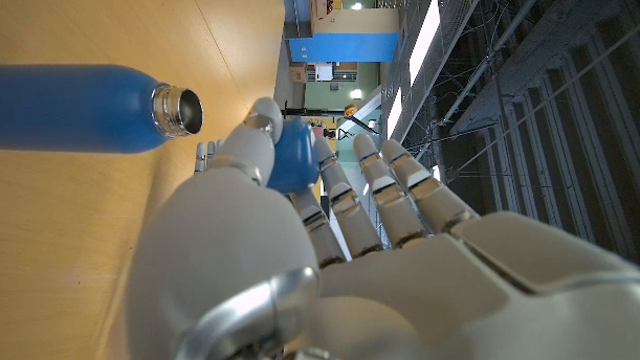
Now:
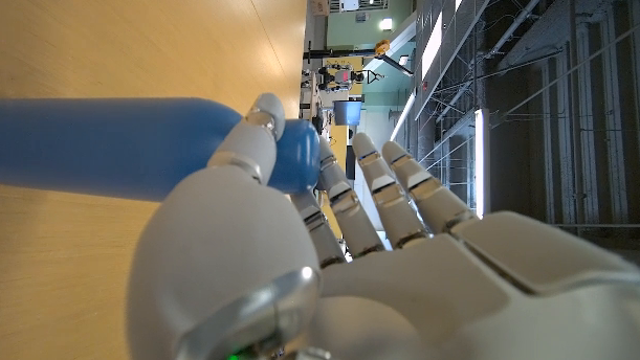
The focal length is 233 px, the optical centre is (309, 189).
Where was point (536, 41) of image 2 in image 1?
[477, 113]
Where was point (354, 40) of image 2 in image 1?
[328, 104]
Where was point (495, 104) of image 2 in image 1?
[449, 162]
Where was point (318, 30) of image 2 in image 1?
[296, 94]
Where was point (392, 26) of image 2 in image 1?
[361, 96]
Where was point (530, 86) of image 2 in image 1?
[477, 149]
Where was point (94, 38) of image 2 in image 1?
[49, 39]
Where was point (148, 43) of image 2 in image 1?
[105, 57]
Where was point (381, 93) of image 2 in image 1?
[353, 150]
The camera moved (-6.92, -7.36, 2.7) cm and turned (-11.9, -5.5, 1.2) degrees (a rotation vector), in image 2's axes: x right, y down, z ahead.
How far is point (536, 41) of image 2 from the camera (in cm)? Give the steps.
Match in image 1: (477, 113)
Lens distortion: small, but non-square pixels can throw off triangulation
Depth: about 340.0 cm
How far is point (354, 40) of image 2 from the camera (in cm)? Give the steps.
Match in image 1: (328, 104)
Lens distortion: small, but non-square pixels can throw off triangulation
Depth: about 590.9 cm
